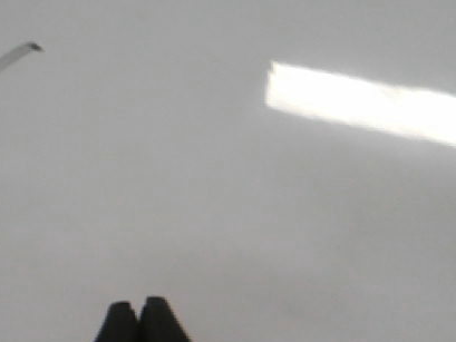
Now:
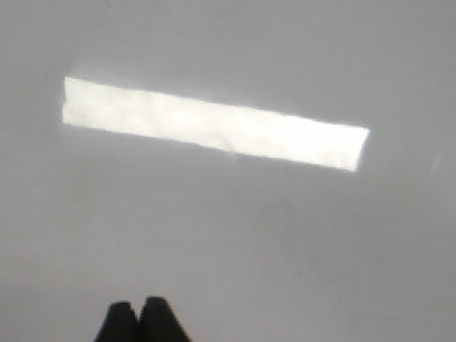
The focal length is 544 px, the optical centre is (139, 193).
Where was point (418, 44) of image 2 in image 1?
out of view
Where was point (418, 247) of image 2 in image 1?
out of view
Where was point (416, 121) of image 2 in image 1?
out of view
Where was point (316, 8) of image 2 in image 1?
out of view
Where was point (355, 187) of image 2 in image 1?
out of view
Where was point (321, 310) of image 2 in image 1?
out of view
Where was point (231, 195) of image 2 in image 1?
out of view
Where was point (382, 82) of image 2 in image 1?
out of view
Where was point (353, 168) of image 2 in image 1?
out of view
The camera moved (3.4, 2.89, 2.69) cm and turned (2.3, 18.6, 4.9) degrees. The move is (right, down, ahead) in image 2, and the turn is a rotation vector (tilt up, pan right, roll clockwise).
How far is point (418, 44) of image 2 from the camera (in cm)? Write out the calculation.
Match in image 1: out of view, so can't triangulate
Estimated depth ≈ 22.9 cm
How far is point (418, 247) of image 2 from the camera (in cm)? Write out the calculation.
Match in image 1: out of view, so can't triangulate
Estimated depth ≈ 20.4 cm
